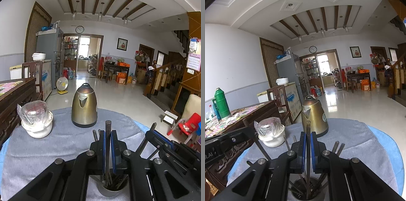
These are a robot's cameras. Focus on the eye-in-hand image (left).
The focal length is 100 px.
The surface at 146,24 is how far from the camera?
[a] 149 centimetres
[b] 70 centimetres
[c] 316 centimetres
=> c
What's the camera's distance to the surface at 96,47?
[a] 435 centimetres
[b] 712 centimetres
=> a
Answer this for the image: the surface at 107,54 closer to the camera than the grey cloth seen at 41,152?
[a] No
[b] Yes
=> a
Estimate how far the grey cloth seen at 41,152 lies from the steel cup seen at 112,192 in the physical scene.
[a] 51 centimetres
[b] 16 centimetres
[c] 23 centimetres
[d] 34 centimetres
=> d
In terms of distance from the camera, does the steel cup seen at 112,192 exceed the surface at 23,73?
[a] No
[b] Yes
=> a
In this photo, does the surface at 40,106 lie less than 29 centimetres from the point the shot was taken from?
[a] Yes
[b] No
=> b
